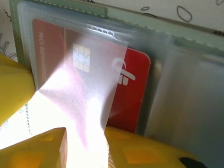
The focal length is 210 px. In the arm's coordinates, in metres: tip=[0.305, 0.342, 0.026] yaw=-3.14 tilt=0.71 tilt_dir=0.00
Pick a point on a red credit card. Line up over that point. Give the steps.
Red credit card: pixel (131, 84)
Going straight down, the gripper lands at: (94, 127)
Offset right in the picture ≈ 0.017 m
Offset up in the picture ≈ 0.031 m
Picture right, in the arm's axes = (cos(yaw), sin(yaw)) = (cos(-3.14), sin(-3.14)) = (-1.000, -0.002)
Picture up, in the arm's axes = (-sin(yaw), cos(yaw)) = (0.002, -1.000)
Move = offset right × picture right + offset up × picture up = 0.017 × (-1.000, -0.002) + 0.031 × (0.002, -1.000) = (-0.017, -0.031) m
New position = tip + move = (0.305, 0.342) + (-0.017, -0.031) = (0.288, 0.311) m
Length of the move = √((-0.017)² + (-0.031)²) = 0.035 m
Lined up already (within 0.02 m)? 0.035 ≥ 0.02, so no
